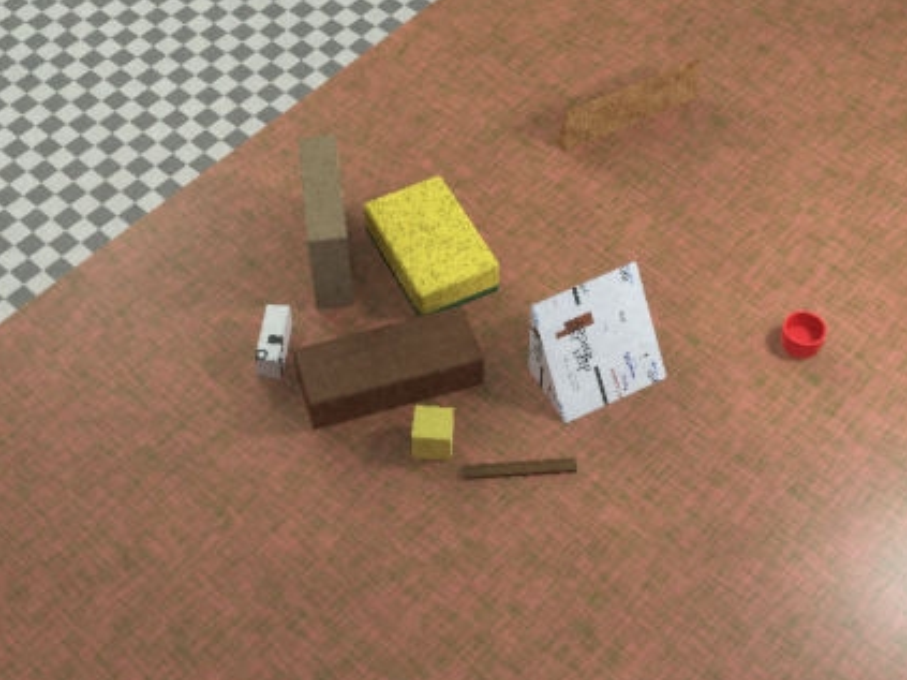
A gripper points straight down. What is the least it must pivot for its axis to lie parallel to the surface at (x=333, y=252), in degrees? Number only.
0
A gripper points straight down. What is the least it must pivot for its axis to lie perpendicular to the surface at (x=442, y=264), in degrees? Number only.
0
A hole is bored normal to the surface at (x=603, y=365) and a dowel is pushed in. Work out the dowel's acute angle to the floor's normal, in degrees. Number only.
54
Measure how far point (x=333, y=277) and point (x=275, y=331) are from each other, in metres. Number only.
0.059
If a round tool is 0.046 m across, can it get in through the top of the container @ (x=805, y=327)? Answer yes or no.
no
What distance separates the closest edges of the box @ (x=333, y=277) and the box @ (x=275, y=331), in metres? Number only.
0.022
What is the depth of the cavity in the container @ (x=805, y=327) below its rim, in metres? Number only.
0.015
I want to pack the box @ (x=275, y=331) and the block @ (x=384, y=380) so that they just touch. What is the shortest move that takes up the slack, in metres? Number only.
0.010
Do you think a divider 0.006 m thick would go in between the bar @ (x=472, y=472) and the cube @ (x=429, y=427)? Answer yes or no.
yes
